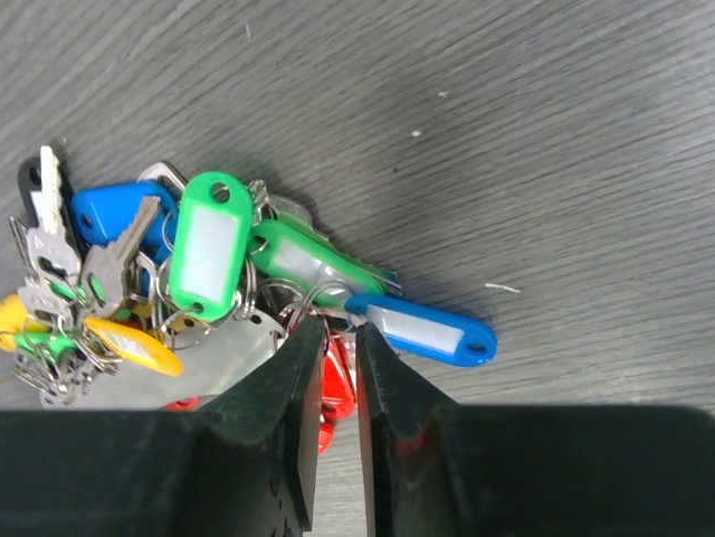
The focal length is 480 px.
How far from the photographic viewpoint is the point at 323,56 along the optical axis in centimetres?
12.4

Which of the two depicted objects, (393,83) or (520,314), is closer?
(393,83)

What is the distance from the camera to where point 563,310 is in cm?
13.9

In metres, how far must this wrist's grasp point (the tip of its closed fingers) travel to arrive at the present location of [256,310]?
0.029

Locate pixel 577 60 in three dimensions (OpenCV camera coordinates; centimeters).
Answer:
(4.9, -4.6, 10.9)

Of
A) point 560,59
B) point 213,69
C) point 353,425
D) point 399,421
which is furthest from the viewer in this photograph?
point 353,425

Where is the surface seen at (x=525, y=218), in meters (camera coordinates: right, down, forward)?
(0.045, -0.013, 0.129)

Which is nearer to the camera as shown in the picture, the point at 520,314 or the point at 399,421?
the point at 399,421

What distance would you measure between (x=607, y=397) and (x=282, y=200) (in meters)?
0.116

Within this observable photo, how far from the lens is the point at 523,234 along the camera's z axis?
13.1 cm

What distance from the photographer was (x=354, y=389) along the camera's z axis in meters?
0.173

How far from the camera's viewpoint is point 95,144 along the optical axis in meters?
0.157

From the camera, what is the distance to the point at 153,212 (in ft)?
0.498

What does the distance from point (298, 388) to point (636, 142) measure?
0.095 m

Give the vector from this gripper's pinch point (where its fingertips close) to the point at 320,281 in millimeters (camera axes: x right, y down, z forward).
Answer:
(-6, -16, 5)

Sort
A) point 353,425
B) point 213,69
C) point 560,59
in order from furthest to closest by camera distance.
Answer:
point 353,425
point 213,69
point 560,59

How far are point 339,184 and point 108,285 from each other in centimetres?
9.0

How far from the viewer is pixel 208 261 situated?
146mm

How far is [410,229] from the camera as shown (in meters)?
0.140

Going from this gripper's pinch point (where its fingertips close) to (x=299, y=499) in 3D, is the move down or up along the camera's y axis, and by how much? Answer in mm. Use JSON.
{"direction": "down", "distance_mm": 24}

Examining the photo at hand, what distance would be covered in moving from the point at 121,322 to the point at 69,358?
6.1 cm

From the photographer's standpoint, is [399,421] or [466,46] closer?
[399,421]

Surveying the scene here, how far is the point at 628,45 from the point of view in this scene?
105mm

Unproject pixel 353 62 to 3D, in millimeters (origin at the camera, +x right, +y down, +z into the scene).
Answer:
(-1, -52, 122)

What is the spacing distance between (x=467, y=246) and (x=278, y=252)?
5.7 cm

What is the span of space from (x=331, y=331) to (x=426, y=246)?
44 mm

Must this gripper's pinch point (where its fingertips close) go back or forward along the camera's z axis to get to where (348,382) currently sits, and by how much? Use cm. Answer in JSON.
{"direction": "forward", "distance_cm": 2.1}
